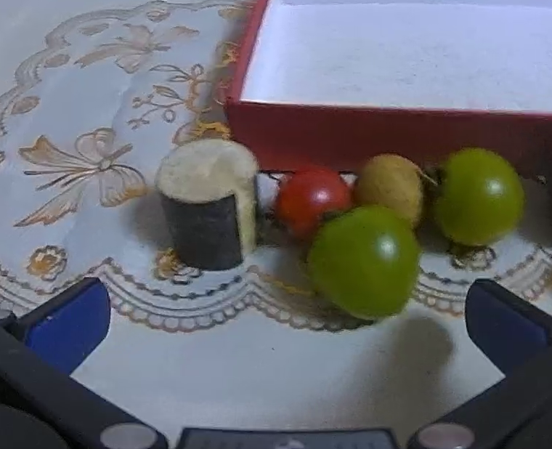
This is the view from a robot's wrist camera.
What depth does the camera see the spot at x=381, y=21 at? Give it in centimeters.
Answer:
32.3
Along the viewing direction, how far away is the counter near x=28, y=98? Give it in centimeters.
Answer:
28.5
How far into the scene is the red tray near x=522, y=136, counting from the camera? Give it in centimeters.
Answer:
19.5
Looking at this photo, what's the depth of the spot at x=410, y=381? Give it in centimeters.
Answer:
15.6
